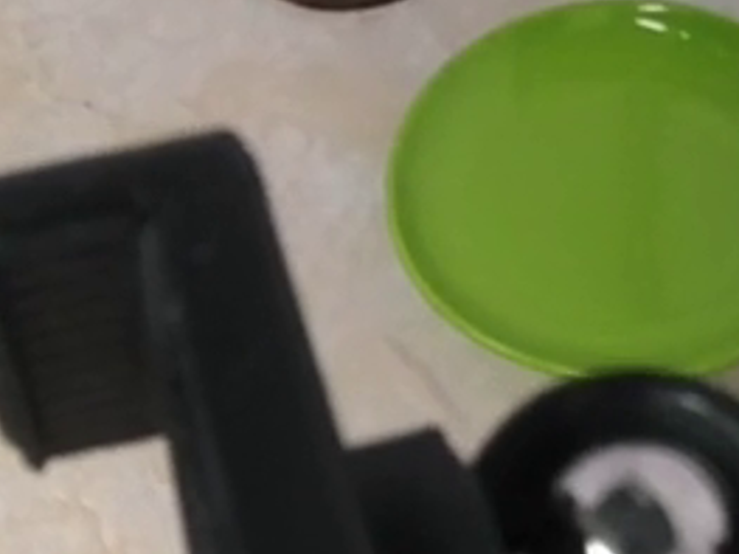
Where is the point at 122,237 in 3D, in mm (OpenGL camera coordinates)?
(-18, 3, -101)

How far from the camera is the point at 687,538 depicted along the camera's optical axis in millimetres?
98

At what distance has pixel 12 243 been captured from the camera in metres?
0.10

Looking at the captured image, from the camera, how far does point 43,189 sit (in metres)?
0.10

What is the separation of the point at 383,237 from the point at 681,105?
0.362 ft

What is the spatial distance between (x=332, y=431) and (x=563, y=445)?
0.81 inches

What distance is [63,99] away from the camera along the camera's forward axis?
53.3 centimetres

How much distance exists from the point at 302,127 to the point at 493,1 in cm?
8.8

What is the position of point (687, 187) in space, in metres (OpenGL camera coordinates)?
(0.103, 0.029, -0.464)

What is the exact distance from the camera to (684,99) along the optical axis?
1.583ft

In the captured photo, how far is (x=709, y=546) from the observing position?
0.322 ft

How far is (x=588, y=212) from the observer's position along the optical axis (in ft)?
1.52

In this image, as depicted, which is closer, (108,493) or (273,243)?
(273,243)

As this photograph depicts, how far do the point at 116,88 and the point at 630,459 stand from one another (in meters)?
0.45

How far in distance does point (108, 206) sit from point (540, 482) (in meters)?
0.04

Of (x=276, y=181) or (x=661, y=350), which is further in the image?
(x=276, y=181)

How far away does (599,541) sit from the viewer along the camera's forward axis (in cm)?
9.9

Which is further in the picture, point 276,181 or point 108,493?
point 276,181

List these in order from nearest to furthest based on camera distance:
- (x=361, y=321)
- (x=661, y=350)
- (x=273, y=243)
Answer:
(x=273, y=243) → (x=661, y=350) → (x=361, y=321)

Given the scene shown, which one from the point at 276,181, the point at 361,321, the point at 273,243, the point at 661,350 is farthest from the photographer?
the point at 276,181

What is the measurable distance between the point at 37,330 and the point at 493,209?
370 mm

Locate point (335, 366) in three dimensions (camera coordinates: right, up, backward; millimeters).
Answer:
(-11, -28, -452)

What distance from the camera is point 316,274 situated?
0.47 m
